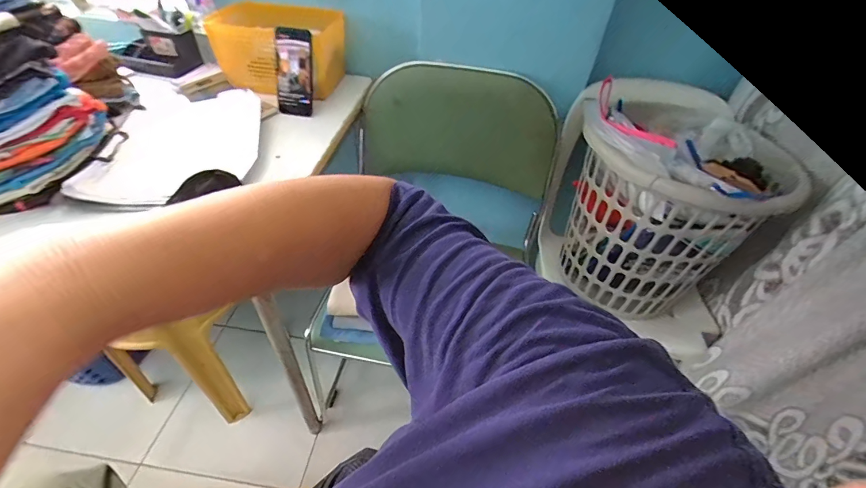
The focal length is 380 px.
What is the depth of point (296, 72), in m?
0.773
